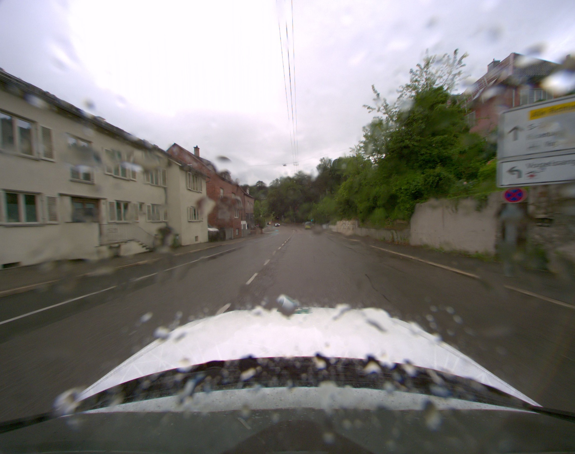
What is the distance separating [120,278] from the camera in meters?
6.63

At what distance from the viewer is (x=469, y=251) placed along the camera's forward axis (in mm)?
9230

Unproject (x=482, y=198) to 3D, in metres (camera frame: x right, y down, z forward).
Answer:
(7.54, -1.07, 8.49)

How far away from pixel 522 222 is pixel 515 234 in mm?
507

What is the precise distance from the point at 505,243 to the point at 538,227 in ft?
4.84

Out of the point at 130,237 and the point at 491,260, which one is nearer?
the point at 491,260

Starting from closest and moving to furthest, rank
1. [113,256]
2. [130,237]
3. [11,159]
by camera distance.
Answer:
[11,159] < [113,256] < [130,237]

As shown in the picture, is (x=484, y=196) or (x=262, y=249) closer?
(x=484, y=196)

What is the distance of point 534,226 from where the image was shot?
6.67 metres

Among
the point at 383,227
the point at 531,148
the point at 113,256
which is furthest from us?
the point at 383,227

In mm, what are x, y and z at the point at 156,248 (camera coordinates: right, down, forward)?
(-9011, 1479, 14302)

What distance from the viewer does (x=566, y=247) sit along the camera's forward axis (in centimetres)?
582

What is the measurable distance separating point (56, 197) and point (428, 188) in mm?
17943

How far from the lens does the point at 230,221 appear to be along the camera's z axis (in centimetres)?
2799

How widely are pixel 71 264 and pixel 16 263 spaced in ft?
5.74

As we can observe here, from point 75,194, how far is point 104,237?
255 centimetres

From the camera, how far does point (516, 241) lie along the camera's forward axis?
24.5ft

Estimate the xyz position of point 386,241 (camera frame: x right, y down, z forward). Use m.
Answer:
(7.72, 1.25, 17.38)

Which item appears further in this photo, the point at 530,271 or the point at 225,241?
the point at 225,241

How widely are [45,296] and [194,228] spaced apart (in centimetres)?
1054

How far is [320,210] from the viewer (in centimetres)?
6249

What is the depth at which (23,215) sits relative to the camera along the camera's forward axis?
326 inches

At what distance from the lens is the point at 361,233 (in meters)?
25.3
